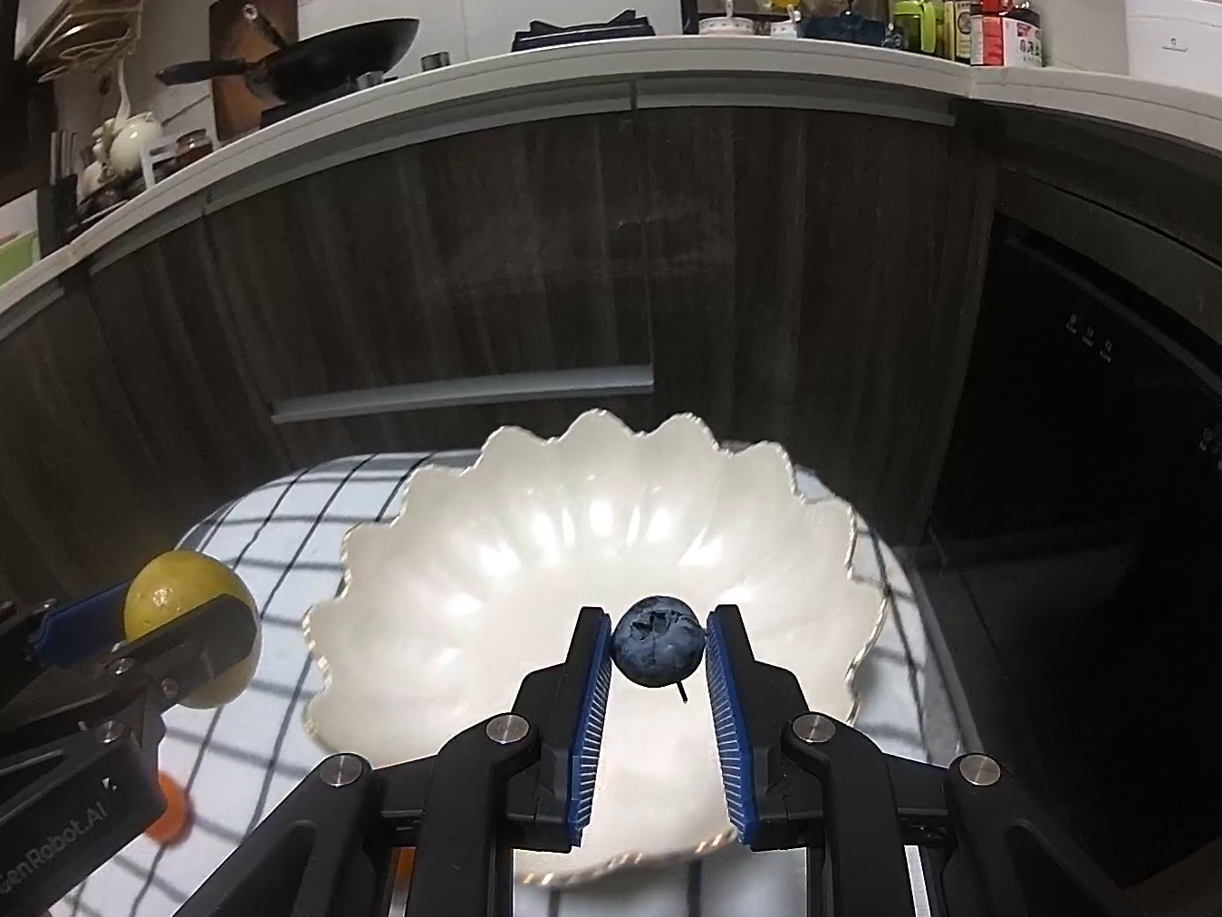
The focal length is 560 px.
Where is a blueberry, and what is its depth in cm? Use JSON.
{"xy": [658, 643], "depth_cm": 10.9}
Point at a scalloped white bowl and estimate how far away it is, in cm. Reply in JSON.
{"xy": [466, 594], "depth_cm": 32.8}
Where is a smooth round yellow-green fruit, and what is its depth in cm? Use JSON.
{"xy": [195, 586], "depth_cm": 11.2}
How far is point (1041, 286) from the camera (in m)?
0.434
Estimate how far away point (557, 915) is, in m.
0.184
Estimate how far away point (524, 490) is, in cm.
36.3
